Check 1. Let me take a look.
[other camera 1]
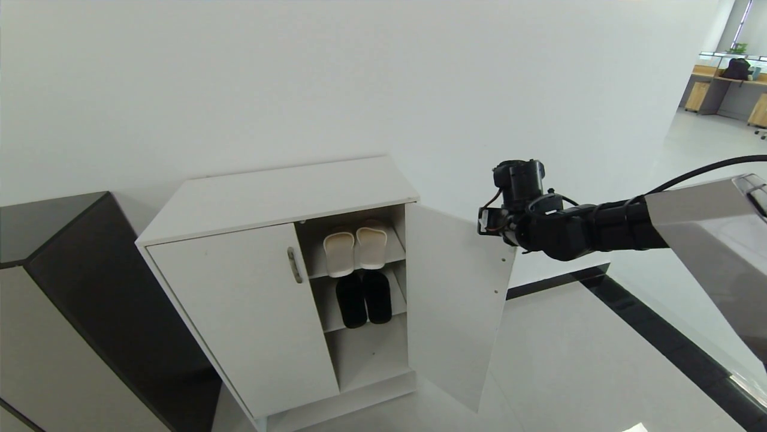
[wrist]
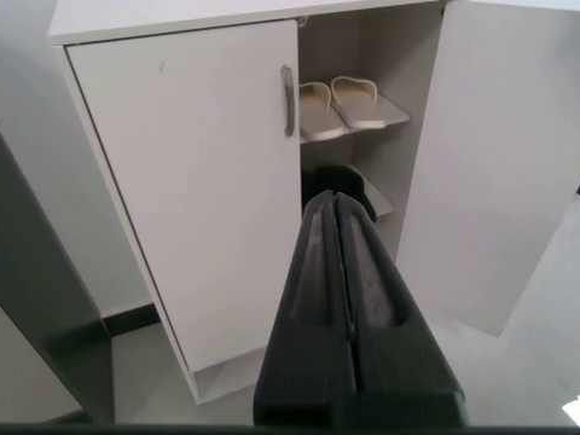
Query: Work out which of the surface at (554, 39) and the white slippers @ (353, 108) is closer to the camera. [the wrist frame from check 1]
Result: The surface at (554, 39), by the look of it.
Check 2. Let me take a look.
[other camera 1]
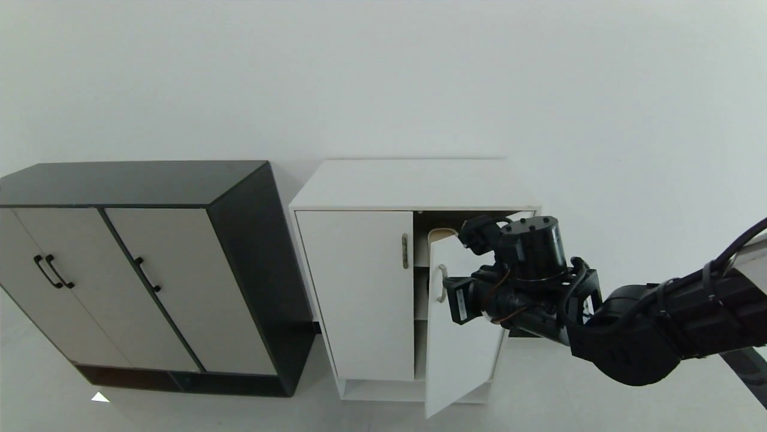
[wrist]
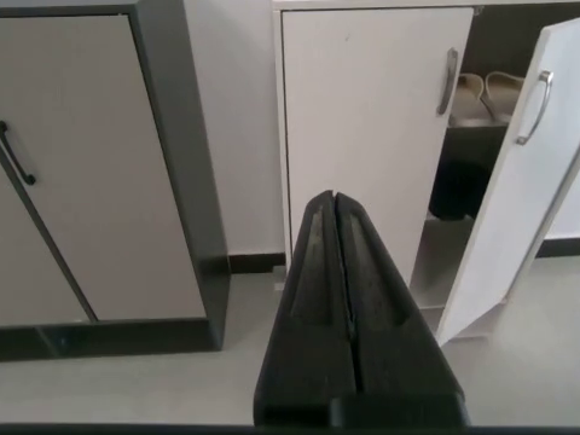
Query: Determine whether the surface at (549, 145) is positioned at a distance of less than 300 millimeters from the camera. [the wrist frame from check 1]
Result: no
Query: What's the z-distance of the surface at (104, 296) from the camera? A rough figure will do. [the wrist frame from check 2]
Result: Looks like 797 millimeters.
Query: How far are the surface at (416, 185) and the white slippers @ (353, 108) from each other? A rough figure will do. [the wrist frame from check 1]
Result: That's roughly 181 millimeters.
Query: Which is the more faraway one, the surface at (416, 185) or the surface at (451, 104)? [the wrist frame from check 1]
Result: The surface at (416, 185), by depth.
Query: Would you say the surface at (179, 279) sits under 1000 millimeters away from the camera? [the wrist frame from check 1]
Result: yes
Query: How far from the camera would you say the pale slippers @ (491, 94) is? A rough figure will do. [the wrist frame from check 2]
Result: About 711 millimeters from the camera.
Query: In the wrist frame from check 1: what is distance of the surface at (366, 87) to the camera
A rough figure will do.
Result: The camera is 721 millimeters from the surface at (366, 87).
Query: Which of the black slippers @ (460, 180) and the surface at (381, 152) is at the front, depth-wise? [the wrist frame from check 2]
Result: I'd say the surface at (381, 152).
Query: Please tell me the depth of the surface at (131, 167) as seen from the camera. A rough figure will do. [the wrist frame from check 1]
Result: The surface at (131, 167) sits about 505 millimeters away.
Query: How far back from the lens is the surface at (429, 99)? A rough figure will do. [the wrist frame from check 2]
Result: Approximately 572 millimeters.
